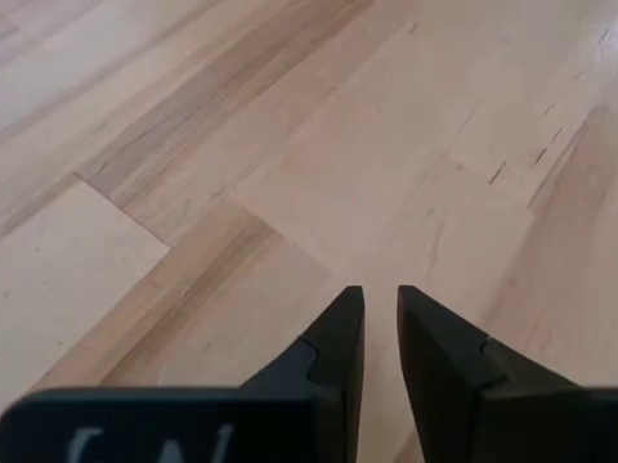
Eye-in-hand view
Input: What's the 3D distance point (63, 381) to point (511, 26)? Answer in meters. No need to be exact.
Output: 0.23 meters
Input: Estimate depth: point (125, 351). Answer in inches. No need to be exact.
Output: 5 inches
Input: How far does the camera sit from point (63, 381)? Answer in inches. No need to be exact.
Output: 5 inches
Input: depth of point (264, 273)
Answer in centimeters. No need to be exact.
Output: 14 centimeters
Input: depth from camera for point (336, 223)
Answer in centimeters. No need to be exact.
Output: 15 centimeters
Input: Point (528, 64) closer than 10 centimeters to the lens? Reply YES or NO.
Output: NO
